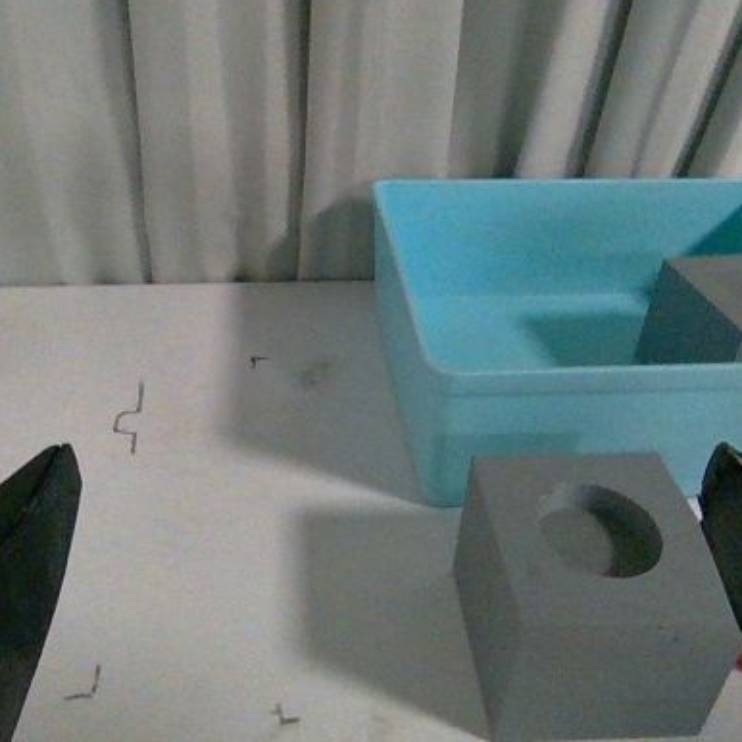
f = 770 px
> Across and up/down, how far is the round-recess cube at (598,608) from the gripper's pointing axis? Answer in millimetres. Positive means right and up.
[99, -172]
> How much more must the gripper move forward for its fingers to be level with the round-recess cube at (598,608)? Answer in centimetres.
10.7
